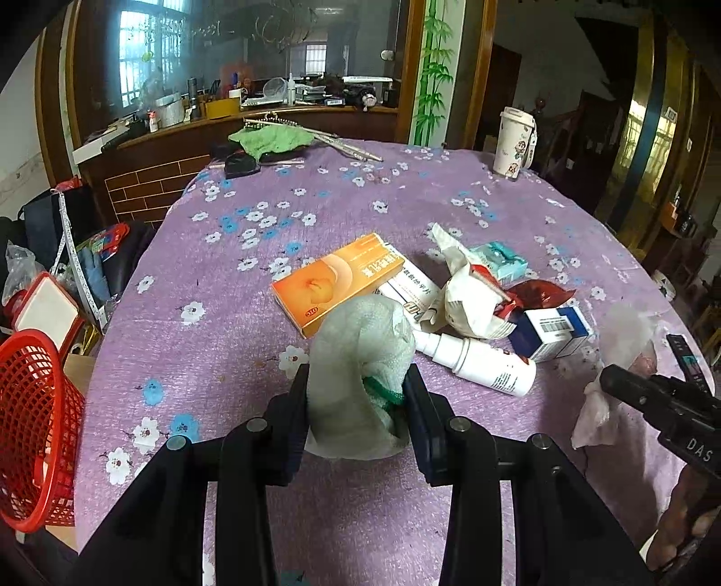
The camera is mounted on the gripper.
Along the viewing direction, how far away is the orange box located at column 333, row 280 in inches? Digits only. -> 8.4
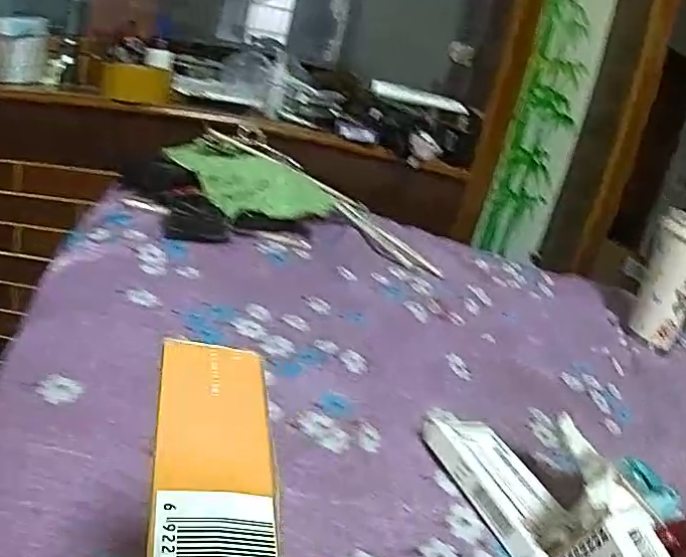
Along the viewing direction, how far away is the dark wooden sideboard located at column 19, row 118 in inches? Digits only. -> 32.8
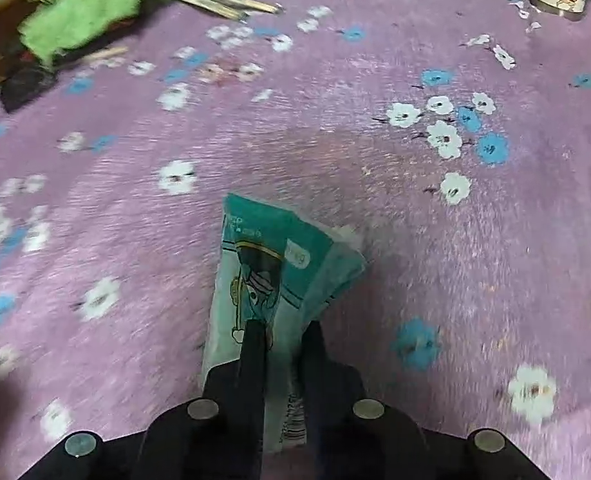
Along the viewing direction, how far away is the teal snack wrapper located at column 276, row 273 in inches? Digits only. -> 4.3
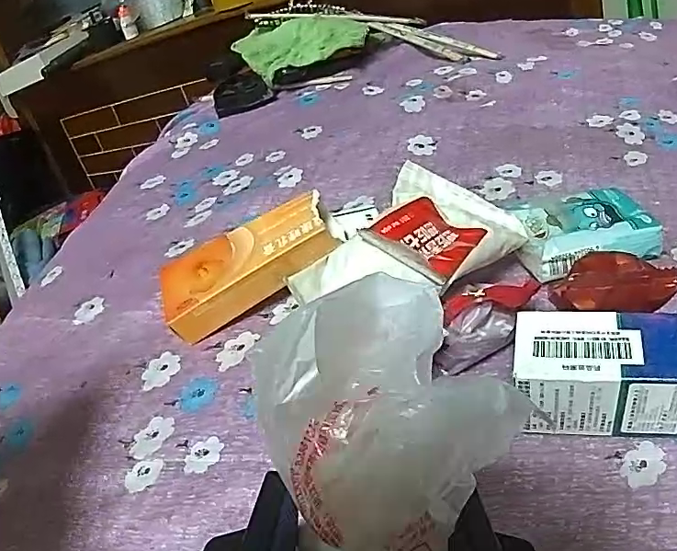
Along the viewing direction, how far away is the blue-and-white box located at column 614, row 375 in inches? Digits only. -> 6.8
